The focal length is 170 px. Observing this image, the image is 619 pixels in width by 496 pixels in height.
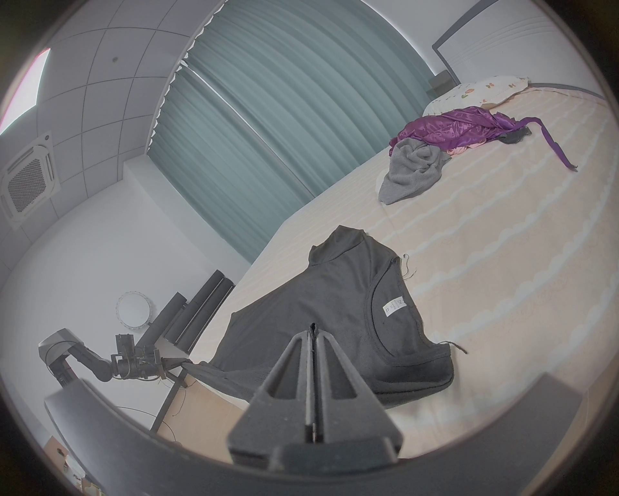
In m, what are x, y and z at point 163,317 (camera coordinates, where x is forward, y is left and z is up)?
(1.550, 1.788, -0.856)

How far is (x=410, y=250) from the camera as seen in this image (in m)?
0.261

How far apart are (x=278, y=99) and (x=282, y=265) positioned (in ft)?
5.293

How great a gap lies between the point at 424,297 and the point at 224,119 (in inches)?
88.21

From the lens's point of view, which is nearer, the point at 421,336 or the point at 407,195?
the point at 421,336

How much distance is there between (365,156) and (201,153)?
1.977 metres

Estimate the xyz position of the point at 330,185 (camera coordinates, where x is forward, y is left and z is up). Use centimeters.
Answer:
(169.8, -22.1, 65.6)

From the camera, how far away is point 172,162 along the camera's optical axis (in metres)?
1.877

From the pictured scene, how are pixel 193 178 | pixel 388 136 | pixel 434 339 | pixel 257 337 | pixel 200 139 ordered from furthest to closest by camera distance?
pixel 193 178 > pixel 200 139 > pixel 388 136 > pixel 257 337 > pixel 434 339

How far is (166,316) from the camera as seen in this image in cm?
158.0

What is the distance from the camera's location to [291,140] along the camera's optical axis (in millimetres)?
1510

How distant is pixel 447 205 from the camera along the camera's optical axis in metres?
0.260

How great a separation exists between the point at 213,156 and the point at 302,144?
1.151 meters

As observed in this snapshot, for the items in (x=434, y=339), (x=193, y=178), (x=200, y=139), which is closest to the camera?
(x=434, y=339)

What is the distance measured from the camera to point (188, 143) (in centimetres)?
167.2

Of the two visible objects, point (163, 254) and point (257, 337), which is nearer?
point (257, 337)

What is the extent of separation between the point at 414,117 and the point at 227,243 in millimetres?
3012

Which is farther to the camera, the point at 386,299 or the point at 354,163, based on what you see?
the point at 354,163

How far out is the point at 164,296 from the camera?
170.8 cm

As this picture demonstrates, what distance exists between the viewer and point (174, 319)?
1.635m

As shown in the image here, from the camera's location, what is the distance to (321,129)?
138.8 cm

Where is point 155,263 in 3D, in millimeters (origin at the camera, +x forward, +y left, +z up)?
(1734, 2058, -214)

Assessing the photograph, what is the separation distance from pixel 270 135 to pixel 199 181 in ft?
4.187
